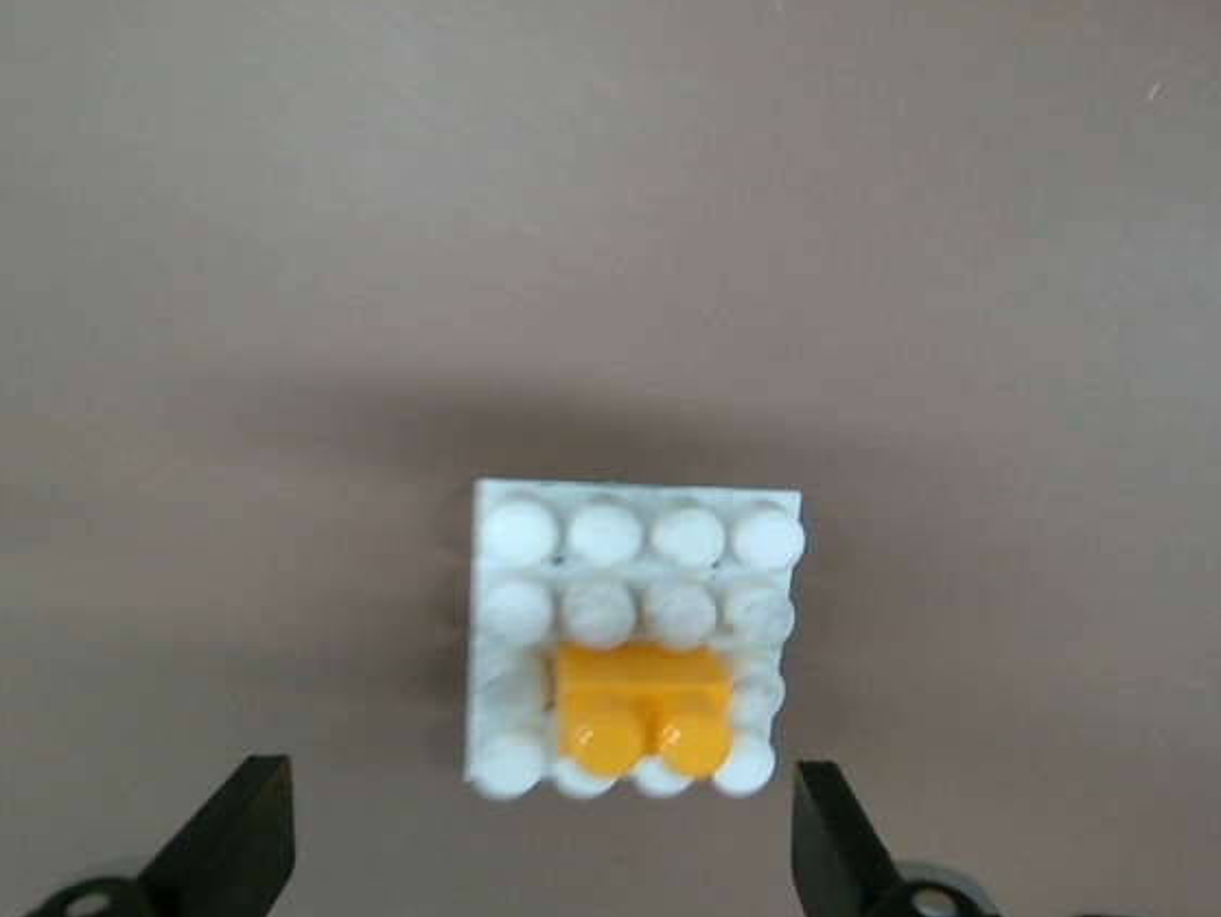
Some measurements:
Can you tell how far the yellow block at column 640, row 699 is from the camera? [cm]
30.7 cm
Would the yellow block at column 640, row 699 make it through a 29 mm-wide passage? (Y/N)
N
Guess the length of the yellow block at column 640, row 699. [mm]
61 mm
